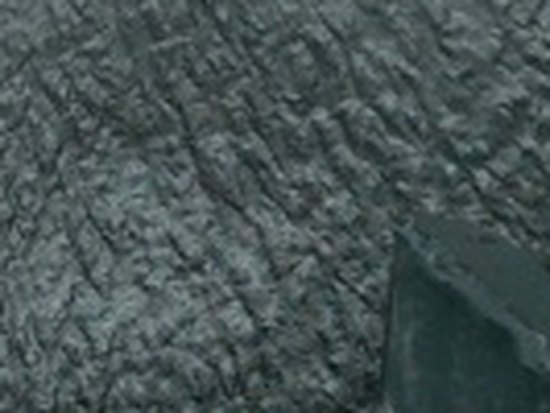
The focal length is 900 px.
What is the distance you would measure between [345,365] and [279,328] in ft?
0.043

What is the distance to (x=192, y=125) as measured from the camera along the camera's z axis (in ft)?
0.614

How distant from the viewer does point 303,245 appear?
168 millimetres

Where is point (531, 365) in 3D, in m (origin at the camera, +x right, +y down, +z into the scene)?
(0.020, 0.013, 0.077)

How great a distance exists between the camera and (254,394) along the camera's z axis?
0.150 metres

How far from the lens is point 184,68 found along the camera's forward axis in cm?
19.7

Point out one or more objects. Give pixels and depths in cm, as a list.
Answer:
- plate (200,138): 18.5 cm

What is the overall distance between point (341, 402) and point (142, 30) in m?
0.100

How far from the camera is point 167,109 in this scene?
0.190 m

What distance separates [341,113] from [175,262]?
4.6cm

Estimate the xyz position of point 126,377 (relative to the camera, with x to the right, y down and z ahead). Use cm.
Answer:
(-2.6, 3.0, 15.3)

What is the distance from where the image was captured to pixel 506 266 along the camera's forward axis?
91 mm

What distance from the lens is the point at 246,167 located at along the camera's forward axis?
181 mm

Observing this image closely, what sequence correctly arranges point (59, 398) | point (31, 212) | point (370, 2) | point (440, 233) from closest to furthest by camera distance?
1. point (440, 233)
2. point (59, 398)
3. point (31, 212)
4. point (370, 2)

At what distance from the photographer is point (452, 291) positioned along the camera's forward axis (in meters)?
0.089

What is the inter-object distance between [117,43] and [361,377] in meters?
0.097

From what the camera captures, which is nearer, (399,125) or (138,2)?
(399,125)

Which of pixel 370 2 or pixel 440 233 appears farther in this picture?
pixel 370 2
